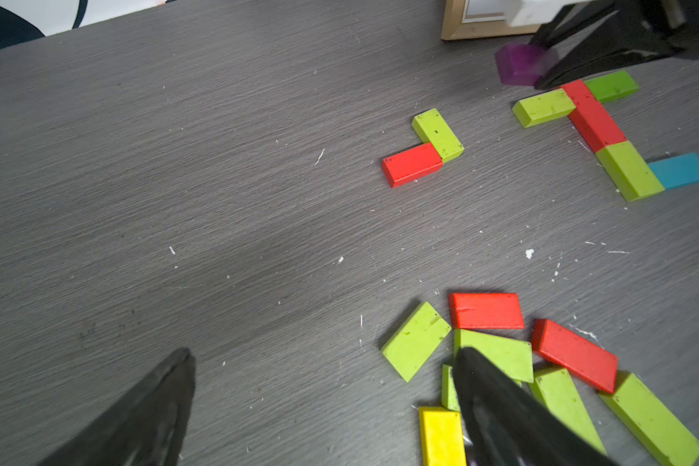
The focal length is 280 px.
Among the lime crossbar block at column 508, row 353 and the lime green block at column 415, row 341, the end effector's fingertips are closer to the lime green block.
The forward distance from the fingertips along the approach axis to the red block at column 563, row 348 is 97 millimeters.
The arm's lateral step to align the jaws with the red block at column 563, row 348 is 207 millimeters to the right.
